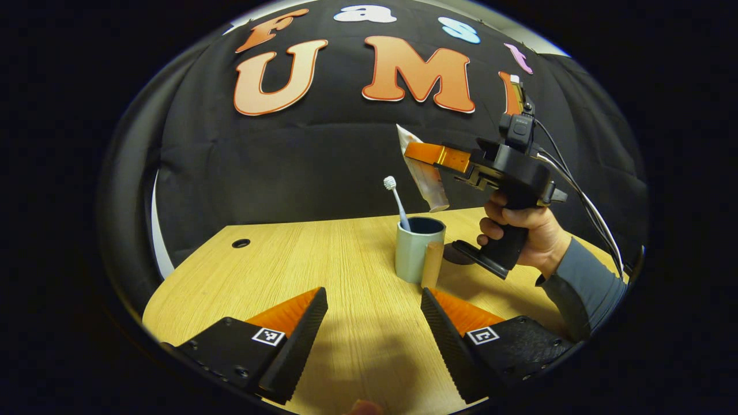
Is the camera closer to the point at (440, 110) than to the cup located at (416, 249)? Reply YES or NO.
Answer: NO
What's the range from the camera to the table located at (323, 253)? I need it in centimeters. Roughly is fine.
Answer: Around 41 cm.
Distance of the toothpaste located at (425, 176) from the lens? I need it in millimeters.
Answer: The toothpaste located at (425, 176) sits about 223 mm away.
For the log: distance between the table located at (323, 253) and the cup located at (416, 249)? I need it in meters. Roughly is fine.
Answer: I get 0.23 m.
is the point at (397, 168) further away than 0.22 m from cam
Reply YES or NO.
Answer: YES
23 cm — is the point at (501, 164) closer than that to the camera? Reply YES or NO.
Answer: YES
